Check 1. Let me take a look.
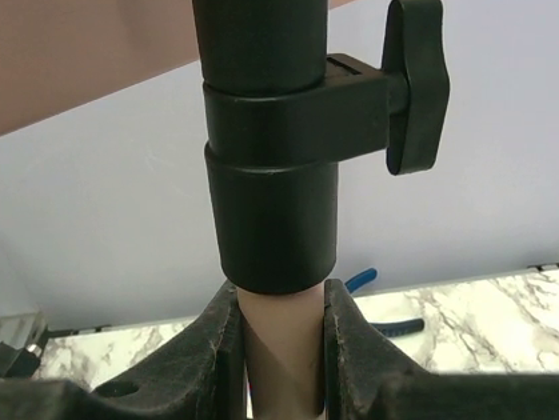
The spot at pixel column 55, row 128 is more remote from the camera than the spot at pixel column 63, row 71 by 0.456 meters.
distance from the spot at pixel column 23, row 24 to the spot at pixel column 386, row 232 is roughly 0.606 meters
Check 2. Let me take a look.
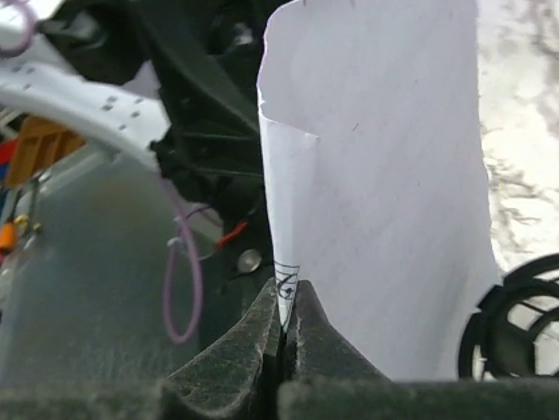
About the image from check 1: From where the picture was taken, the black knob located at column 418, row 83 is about 0.107 meters away.
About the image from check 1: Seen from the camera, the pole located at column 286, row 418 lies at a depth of 0.122 meters.
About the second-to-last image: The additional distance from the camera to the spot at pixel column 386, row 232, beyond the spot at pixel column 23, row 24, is 0.570 meters.
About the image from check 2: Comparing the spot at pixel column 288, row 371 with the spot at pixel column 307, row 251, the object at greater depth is the spot at pixel column 307, row 251.
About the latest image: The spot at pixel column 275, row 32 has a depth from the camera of 0.121 meters.
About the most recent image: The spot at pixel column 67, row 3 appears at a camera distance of 0.399 meters.
